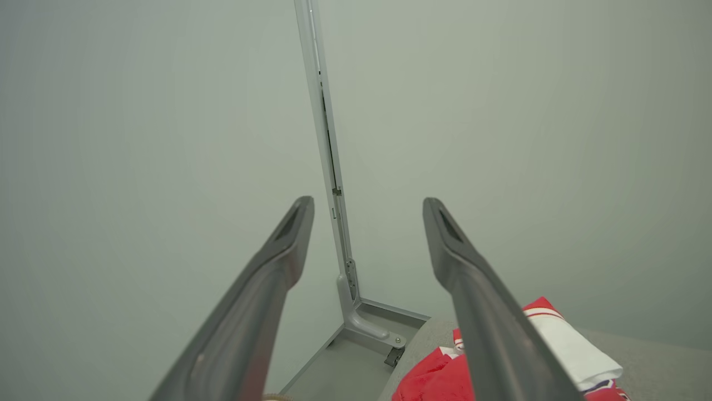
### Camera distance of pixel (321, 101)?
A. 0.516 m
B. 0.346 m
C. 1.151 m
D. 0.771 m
D.

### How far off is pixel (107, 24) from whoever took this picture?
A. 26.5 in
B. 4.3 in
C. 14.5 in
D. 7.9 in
C.

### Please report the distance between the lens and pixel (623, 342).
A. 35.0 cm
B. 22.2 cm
A.

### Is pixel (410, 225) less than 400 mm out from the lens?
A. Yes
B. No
B.

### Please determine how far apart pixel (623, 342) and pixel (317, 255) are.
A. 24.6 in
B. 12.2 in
A.

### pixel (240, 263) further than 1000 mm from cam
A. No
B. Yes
A.

